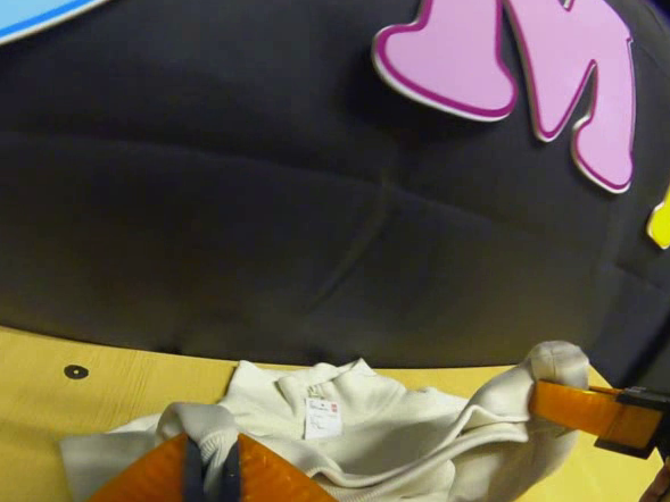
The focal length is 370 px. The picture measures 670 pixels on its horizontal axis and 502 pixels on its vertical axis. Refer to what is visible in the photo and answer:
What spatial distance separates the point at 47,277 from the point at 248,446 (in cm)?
24.7

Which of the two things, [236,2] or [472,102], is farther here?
[472,102]

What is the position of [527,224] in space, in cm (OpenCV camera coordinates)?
(17.9, -3.0, 30.0)

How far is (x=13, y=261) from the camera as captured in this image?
0.689 ft

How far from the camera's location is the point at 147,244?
23.3 centimetres

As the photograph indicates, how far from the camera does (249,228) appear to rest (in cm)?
24.4

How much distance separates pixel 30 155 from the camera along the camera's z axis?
0.16 m

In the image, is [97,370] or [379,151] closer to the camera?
[379,151]

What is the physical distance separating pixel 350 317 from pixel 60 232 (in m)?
0.26

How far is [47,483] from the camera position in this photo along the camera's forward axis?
0.15 meters

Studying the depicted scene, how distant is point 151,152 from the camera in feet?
0.62

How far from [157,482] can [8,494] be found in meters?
0.22

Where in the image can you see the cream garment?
[399, 444]

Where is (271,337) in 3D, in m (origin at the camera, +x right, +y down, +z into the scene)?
(-0.059, 0.095, 0.335)

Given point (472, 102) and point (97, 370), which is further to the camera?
point (97, 370)

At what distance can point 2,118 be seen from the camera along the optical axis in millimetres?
140

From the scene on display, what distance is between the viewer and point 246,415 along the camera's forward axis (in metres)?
0.28

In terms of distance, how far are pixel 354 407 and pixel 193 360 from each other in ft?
0.58
